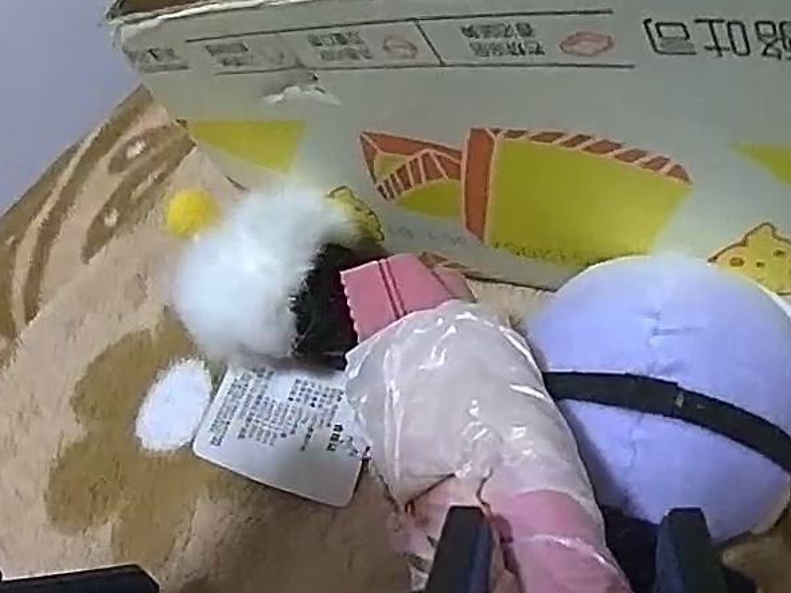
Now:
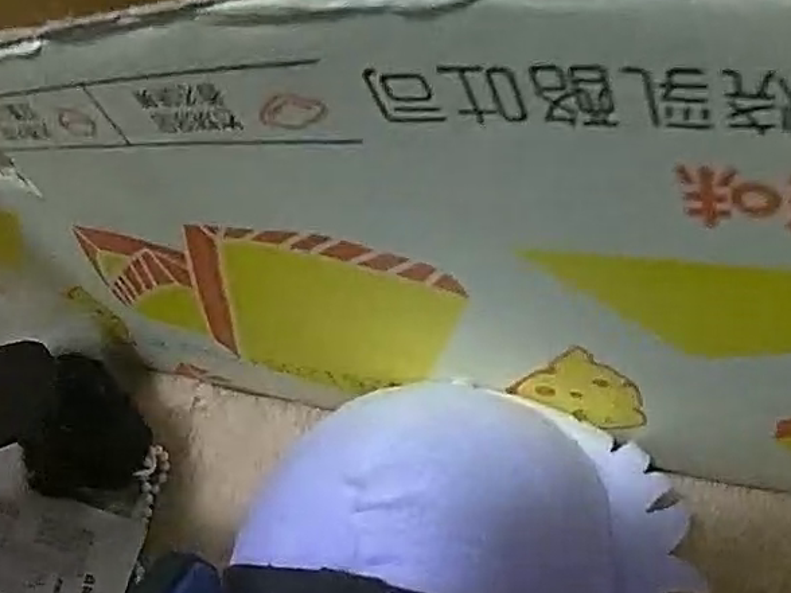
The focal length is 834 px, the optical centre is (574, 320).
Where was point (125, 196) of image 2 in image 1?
[424, 106]
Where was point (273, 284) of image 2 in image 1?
[534, 176]
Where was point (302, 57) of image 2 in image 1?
[601, 8]
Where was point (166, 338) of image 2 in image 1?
[416, 228]
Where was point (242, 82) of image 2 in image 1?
[552, 23]
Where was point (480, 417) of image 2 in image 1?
[692, 275]
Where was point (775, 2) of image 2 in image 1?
out of view
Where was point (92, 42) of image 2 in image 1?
out of view
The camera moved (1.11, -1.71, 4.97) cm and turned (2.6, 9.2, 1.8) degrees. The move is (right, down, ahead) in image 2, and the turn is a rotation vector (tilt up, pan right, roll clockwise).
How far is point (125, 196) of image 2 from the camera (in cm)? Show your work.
In image 1: (424, 106)
Lens distortion: too large to triangulate
Depth by eye ≈ 12.1 cm
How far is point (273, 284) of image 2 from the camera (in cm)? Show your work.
In image 1: (534, 176)
Lens distortion: too large to triangulate
Depth by eye ≈ 13.3 cm
